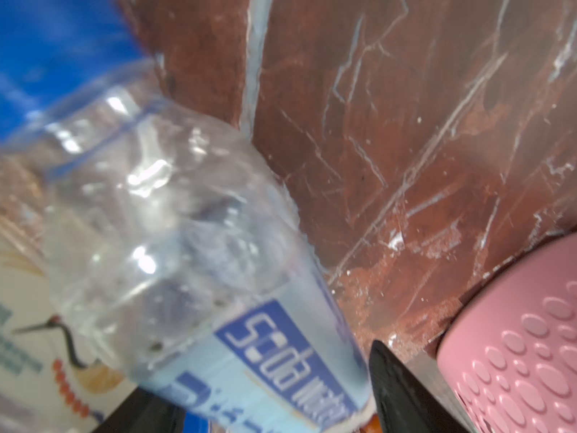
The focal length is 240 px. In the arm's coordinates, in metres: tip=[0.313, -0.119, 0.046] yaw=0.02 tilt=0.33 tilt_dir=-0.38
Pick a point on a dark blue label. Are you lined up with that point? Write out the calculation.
Dark blue label: at (305, 382)
Spot straight below the gripper: (276, 356)
Error right in the image ≈ 0.005 m
Error up in the image ≈ 0.010 m (as if seen from straight overhead; perspective puts the point's pixel below the landing spot)
Image right, in the arm's axes = (cos(yaw), sin(yaw)) = (cos(0.02), sin(0.02)) = (1.000, 0.020)
Image up, in the arm's axes = (-sin(yaw), cos(yaw)) = (-0.020, 1.000)
Move = error right · image right + error up · image up = 0.005 · (1.000, 0.020) + 0.010 · (-0.020, 1.000) = (0.005, 0.010) m
Goal = tip + move = (0.313, -0.119) + (0.005, 0.010) = (0.318, -0.109) m
Length of the move = √(0.005² + 0.010²) = 0.011 m
Lined up (within 0.02 m)? 0.011 < 0.02, so yes
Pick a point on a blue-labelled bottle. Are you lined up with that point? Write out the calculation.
Blue-labelled bottle: at (255, 340)
Spot straight below the gripper: (276, 356)
Error right in the image ≈ -0.010 m
Error up in the image ≈ 0.035 m
Image right, in the arm's axes = (cos(yaw), sin(yaw)) = (cos(0.02), sin(0.02)) = (1.000, 0.020)
Image up, in the arm's axes = (-sin(yaw), cos(yaw)) = (-0.020, 1.000)
Move = error right · image right + error up · image up = -0.010 · (1.000, 0.020) + 0.035 · (-0.020, 1.000) = (-0.011, 0.035) m
Goal = tip + move = (0.313, -0.119) + (-0.011, 0.035) = (0.302, -0.084) m
Length of the move = √((-0.011)² + 0.035²) = 0.037 m
Lined up (within 0.02 m)? 0.037 ≥ 0.02, so no
